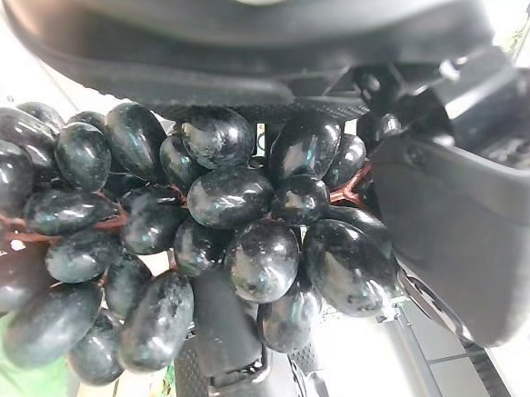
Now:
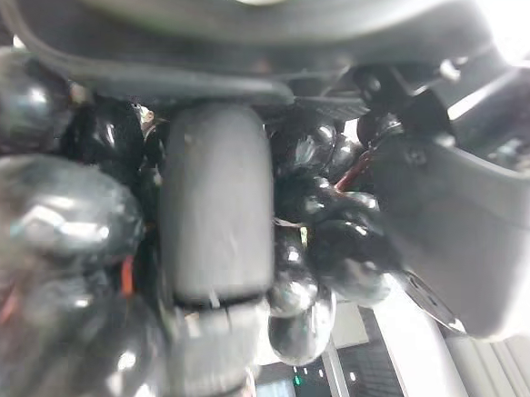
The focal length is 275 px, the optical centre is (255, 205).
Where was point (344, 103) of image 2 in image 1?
on the gripper
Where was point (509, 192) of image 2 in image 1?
moved
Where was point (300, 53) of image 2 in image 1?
on the gripper
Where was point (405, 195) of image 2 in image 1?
on the gripper
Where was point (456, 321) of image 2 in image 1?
on the gripper
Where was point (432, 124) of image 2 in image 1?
on the gripper
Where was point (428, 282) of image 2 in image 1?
on the gripper
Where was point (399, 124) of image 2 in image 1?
on the gripper
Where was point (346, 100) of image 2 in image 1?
on the gripper
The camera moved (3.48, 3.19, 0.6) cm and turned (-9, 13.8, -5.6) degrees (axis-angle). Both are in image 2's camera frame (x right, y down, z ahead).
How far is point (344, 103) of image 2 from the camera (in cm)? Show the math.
In image 1: it moves with the camera, so can't triangulate
Estimated depth ≈ 7.4 cm
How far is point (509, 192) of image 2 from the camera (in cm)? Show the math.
In image 1: it moved, so can't triangulate
Estimated depth ≈ 5.5 cm
